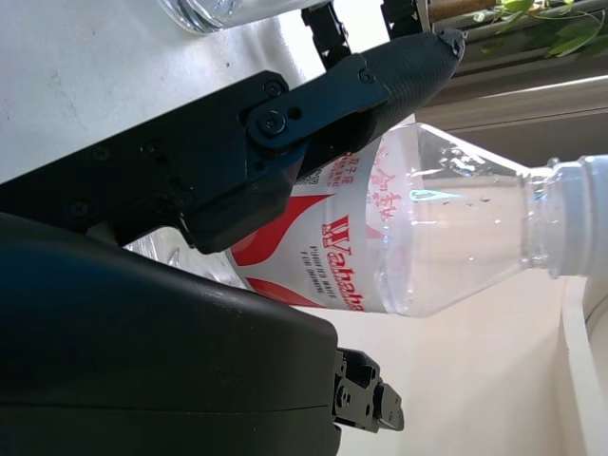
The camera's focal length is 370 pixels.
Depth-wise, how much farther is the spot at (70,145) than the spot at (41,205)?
Roughly 3 in

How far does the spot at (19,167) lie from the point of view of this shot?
Roughly 5 in

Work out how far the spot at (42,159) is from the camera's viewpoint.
Roughly 5 in

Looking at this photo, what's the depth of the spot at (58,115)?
Roughly 5 in

